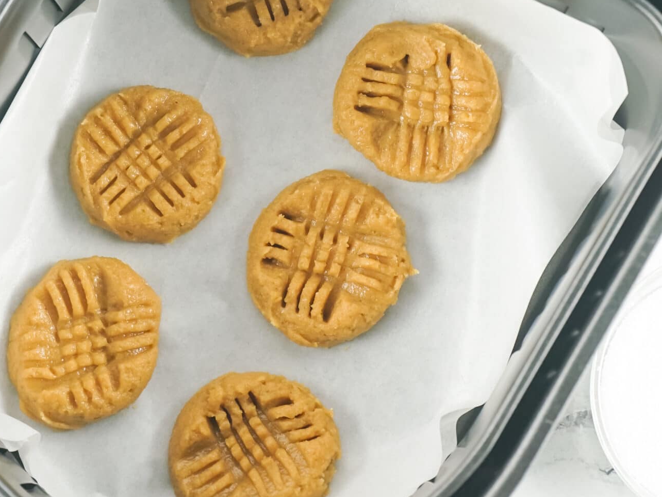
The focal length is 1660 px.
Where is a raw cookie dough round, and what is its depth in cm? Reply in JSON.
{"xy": [83, 342], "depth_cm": 55.7}
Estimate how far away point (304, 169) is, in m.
0.593
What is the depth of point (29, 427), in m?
0.543
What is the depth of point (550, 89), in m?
0.562
